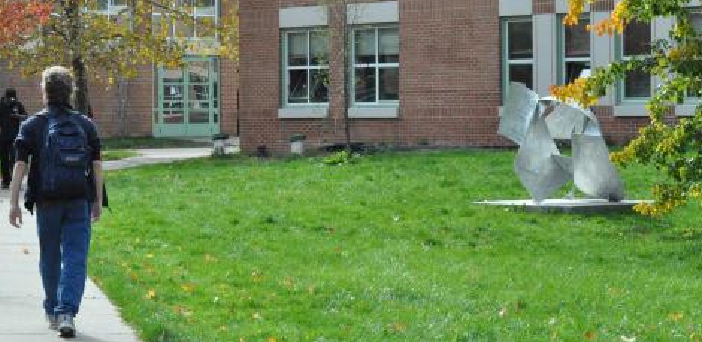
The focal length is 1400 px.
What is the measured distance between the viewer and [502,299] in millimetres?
10579

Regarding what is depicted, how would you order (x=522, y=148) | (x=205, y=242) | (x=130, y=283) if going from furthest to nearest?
(x=522, y=148) → (x=205, y=242) → (x=130, y=283)

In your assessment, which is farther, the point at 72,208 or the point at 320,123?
the point at 320,123

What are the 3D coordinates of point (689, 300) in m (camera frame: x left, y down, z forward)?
(-2.56, 0.98, 10.62)

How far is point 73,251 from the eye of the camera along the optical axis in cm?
926

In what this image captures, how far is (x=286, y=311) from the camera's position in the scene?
10146mm

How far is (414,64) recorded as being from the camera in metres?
29.5

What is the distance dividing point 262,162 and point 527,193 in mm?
9476

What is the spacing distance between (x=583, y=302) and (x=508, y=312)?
2.59 feet

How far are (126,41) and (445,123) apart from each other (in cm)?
787

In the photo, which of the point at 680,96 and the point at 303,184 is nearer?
the point at 680,96

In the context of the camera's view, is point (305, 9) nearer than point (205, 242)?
No

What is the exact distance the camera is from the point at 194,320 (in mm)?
9907

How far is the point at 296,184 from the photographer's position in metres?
21.3

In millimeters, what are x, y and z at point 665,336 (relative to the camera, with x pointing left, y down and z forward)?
(-2014, 1062, 8977)

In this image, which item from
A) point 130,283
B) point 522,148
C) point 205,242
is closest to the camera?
point 130,283

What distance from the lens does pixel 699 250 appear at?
14.1 meters

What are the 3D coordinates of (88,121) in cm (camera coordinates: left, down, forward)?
(176, -33, 937)

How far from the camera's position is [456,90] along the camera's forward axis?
2904 centimetres

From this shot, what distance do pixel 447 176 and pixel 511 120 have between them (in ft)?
10.5

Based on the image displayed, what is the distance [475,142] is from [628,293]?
59.1 feet

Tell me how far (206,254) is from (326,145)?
54.5 feet

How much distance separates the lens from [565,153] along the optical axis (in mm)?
25028
